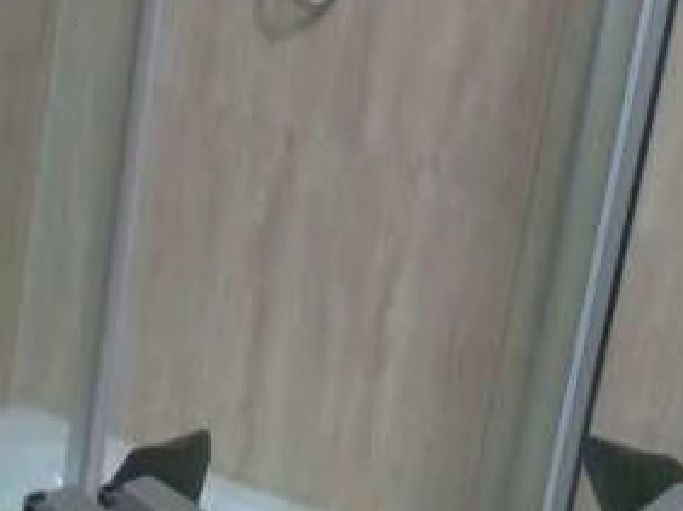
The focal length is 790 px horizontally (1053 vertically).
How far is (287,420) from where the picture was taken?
126.9cm

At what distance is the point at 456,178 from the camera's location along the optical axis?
120.1 centimetres

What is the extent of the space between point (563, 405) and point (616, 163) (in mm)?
203

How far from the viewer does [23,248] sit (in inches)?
19.13

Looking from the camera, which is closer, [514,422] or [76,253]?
[76,253]

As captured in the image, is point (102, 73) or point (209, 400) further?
point (209, 400)

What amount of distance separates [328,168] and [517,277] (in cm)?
31.5

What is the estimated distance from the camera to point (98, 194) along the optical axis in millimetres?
491

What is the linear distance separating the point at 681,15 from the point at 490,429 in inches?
21.53

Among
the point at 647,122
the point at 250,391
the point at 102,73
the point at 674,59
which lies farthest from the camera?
the point at 250,391

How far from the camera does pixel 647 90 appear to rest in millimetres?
790

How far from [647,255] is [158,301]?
29.94 inches

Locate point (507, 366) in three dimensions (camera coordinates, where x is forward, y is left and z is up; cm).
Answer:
(121.3, -25.5, -12.6)

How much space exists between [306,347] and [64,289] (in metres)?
0.774

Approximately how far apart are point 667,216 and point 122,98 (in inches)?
36.93

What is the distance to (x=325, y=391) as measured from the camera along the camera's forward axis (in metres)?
1.257

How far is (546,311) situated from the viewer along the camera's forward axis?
119.9 centimetres

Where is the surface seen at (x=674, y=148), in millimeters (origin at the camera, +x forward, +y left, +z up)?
(1168, -501, 121)

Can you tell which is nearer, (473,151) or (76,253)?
(76,253)

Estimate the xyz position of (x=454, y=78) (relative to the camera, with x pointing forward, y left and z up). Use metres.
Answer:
(1.189, -0.172, 0.203)

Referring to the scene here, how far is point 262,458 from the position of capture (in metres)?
1.280

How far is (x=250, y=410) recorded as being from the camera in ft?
4.184

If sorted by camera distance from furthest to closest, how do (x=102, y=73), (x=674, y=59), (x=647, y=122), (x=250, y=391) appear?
(x=250, y=391), (x=674, y=59), (x=647, y=122), (x=102, y=73)
